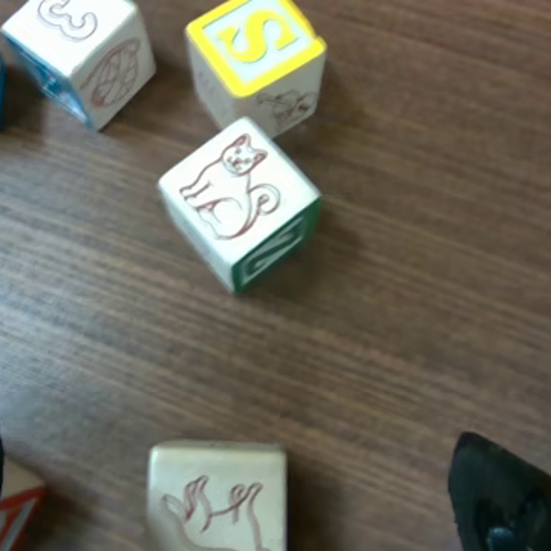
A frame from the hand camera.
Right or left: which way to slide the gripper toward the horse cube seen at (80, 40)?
left
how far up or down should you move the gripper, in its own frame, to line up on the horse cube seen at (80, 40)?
up: 7.3 centimetres
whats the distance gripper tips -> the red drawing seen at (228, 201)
about 6.3 centimetres
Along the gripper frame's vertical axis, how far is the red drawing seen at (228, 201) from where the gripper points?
up: 3.5 centimetres
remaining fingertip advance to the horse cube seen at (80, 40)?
about 8.9 centimetres
